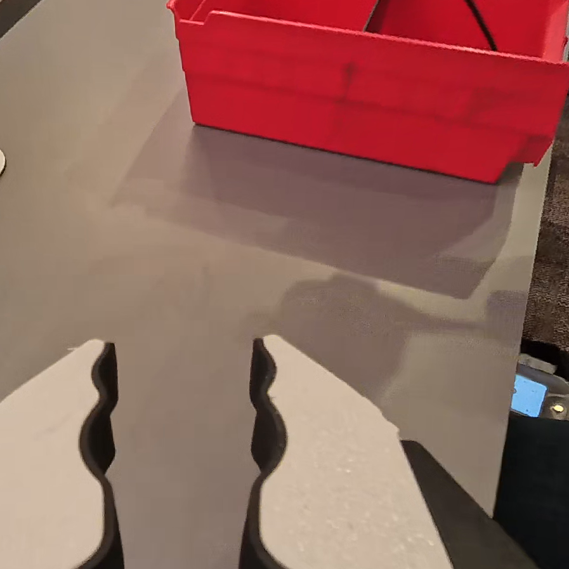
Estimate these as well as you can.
Looking at this photo, what's the depth of the surface at (484, 126)?
about 43.9 cm
Checking: how far is the surface at (222, 513) from my camera right now?
about 28.1 cm
Tell me which of the surface at (210, 103) and the surface at (362, 311) sits nearer to the lens.
the surface at (362, 311)
does the surface at (295, 240) exceed 65 cm in distance from the camera
no
between the surface at (161, 405) and the surface at (327, 93) which is further from camera
the surface at (327, 93)
From the surface at (484, 126), how far is the surface at (295, 240)?
about 15.4 cm
Distance of the surface at (210, 103) relative to the surface at (327, 93)?
about 10.4 cm
Can you estimate how far the surface at (222, 513) is from the surface at (362, 311)?
about 17.8 cm
